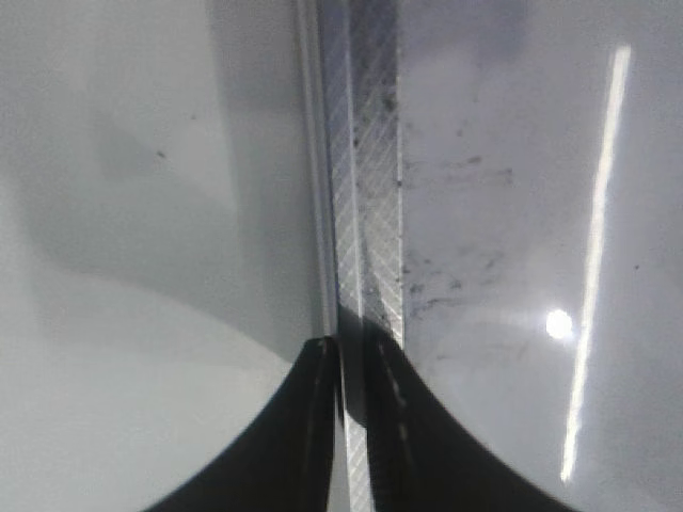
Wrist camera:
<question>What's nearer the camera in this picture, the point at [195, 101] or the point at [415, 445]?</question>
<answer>The point at [415, 445]</answer>
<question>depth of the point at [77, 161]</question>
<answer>3.9 inches</answer>
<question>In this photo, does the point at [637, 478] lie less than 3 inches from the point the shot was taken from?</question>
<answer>No</answer>
